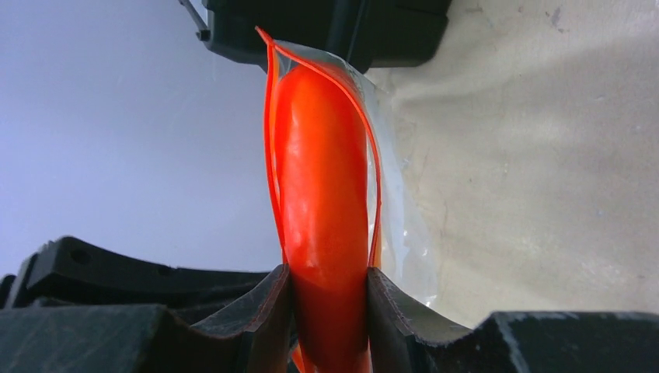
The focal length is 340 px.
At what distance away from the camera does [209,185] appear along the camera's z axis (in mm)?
622

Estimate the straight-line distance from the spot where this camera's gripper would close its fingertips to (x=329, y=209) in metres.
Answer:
0.032

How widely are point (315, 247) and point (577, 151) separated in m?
0.207

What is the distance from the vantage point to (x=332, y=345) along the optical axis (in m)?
0.130

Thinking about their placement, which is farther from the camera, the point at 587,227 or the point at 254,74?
the point at 254,74

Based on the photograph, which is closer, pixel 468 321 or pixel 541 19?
pixel 541 19

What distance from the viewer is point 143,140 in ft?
1.817

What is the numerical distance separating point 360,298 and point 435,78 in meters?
0.259

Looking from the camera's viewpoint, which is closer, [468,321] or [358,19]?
[358,19]

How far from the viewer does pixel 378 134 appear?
41.5cm

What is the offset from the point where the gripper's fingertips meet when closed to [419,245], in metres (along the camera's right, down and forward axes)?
(0.097, 0.025, 0.235)

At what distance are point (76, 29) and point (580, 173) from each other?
2.095ft

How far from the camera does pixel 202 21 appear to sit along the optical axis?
0.243 metres

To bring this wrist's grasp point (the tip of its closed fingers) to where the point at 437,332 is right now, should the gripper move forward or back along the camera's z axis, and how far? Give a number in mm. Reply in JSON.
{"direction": "back", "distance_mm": 76}

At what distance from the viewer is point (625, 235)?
0.702 feet

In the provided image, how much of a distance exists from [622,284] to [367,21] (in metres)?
0.249

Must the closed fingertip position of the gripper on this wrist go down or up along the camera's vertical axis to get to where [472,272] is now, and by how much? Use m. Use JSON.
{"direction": "down", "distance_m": 0.043}

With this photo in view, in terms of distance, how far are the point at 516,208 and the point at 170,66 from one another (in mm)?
547

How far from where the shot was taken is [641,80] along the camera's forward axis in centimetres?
19.7

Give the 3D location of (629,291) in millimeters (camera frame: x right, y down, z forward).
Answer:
(191, 65, 217)

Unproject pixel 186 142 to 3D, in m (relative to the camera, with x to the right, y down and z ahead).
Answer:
(-0.261, -0.084, 0.587)

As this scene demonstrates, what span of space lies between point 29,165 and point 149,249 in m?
0.214

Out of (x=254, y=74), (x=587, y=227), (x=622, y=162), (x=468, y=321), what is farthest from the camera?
(x=254, y=74)

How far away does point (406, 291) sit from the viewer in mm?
412

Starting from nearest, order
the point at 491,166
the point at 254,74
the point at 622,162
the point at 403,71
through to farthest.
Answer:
the point at 622,162 → the point at 491,166 → the point at 403,71 → the point at 254,74

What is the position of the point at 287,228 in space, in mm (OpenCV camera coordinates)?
(-20, 15, 137)

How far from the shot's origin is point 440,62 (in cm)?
31.9
